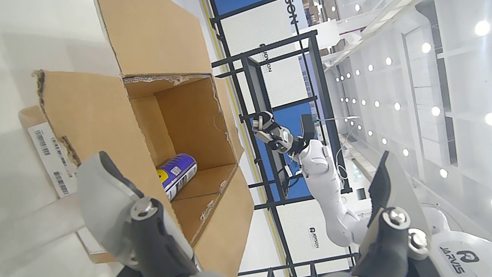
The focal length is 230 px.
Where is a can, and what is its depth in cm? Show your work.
Pixel: (176, 171)
Opposite edges: (164, 163), (186, 183)
Size in pixels = sqrt((186 - 164)^2 + (183 - 163)^2) = 30 px
Actual size: about 6.1 cm
Distance from the camera = focal length * actual size / size in pixels = 230 * 6.1 / 30 = 46.8 cm
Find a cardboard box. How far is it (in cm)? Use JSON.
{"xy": [165, 106], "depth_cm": 54.7}
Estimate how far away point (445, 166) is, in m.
4.596
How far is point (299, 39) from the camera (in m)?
1.008
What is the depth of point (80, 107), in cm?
15.9
